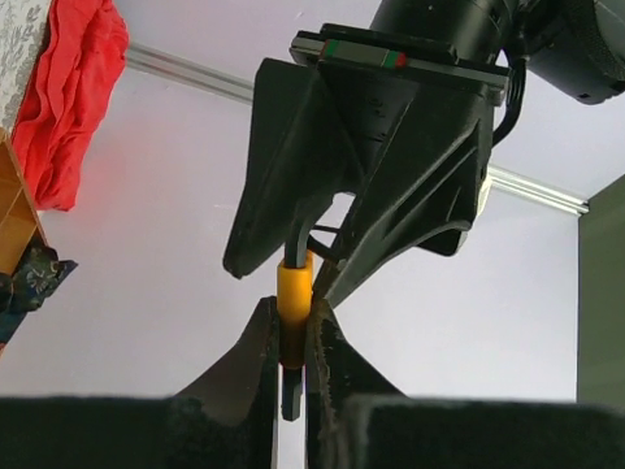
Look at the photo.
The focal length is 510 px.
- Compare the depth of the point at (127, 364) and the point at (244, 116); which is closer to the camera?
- the point at (127, 364)
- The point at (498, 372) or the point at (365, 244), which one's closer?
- the point at (365, 244)
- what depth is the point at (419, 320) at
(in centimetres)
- approximately 83.2 cm
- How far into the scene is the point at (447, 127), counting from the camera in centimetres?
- approximately 15.9 cm
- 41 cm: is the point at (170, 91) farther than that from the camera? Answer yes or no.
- yes
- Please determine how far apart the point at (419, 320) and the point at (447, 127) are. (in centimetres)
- approximately 70.8 cm
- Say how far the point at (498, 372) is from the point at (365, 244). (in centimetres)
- approximately 76.8 cm
